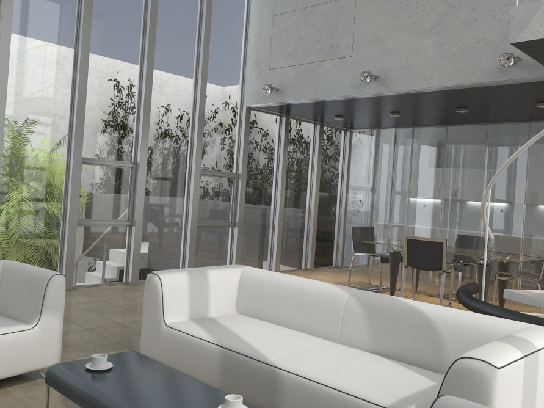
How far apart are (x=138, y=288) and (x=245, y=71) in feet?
12.3

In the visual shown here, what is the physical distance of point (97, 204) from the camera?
6929 millimetres

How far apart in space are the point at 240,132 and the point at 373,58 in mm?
2566

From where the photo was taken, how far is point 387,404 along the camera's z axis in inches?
101

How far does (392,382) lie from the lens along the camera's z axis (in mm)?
2832

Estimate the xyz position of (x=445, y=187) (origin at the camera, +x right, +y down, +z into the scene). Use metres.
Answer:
(2.90, -0.28, 9.01)

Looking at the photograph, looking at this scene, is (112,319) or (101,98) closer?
(112,319)

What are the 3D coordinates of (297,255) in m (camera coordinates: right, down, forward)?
(0.45, 0.91, 9.73)

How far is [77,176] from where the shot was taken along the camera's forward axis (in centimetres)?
660

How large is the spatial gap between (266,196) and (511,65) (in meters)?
4.62

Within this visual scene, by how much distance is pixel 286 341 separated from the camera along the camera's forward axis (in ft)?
11.4

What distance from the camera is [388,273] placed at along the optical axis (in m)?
9.75

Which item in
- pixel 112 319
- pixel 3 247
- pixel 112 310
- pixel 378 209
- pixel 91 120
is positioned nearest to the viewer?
pixel 112 319

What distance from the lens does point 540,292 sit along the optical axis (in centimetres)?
353

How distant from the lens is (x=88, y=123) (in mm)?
6771

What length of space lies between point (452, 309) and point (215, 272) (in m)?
1.83

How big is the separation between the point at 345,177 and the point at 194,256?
382cm

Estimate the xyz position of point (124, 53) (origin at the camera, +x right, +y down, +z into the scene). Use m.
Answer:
(-1.92, -1.97, 7.06)

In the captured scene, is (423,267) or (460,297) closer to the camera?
(460,297)

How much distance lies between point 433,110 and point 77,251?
5.20 meters

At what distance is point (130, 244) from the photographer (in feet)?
23.8

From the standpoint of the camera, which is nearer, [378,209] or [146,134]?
[146,134]

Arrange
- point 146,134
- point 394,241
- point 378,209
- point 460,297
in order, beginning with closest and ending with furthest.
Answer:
point 460,297 → point 146,134 → point 394,241 → point 378,209
